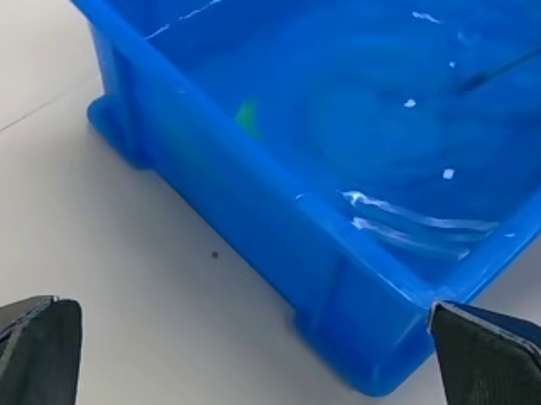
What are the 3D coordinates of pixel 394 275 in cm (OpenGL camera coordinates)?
(3.5, -2.1, -18.8)

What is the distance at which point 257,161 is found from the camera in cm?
21.0

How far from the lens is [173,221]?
10.92 inches

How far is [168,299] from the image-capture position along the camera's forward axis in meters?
0.257

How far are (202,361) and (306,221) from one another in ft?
0.251

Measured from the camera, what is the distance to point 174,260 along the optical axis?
10.52 inches

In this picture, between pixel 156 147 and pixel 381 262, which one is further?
pixel 156 147

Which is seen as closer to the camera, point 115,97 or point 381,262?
point 381,262

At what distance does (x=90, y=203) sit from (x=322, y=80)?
0.119m

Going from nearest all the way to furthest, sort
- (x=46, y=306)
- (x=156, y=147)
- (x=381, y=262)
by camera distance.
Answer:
(x=46, y=306), (x=381, y=262), (x=156, y=147)

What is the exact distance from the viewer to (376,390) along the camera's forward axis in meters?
0.232

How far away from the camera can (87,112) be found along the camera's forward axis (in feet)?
1.005

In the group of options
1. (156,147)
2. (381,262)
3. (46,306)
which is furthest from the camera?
(156,147)

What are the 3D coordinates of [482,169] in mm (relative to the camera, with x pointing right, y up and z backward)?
(90, 13, -290)

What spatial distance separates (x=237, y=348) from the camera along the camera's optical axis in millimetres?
244

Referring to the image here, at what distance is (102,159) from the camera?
29.5 cm

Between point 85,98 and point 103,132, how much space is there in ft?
0.090

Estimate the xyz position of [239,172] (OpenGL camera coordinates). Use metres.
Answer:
(-0.011, 0.009, -0.219)

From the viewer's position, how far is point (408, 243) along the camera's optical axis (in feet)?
0.882

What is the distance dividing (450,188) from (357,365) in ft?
0.310

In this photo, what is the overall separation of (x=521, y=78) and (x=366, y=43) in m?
0.075

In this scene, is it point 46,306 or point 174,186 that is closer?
point 46,306

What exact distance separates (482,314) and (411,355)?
141mm
